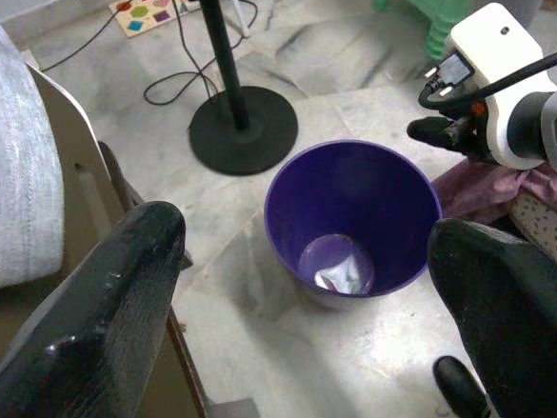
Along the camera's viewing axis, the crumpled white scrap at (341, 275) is 0.837 m out.
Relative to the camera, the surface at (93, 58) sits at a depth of 1.156 m.
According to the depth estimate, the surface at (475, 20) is 0.251 m from the camera.
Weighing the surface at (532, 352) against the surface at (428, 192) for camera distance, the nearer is the surface at (532, 352).
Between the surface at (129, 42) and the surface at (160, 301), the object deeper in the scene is the surface at (129, 42).
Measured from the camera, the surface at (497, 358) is 0.074 m away.
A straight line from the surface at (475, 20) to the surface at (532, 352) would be 0.253 m long.
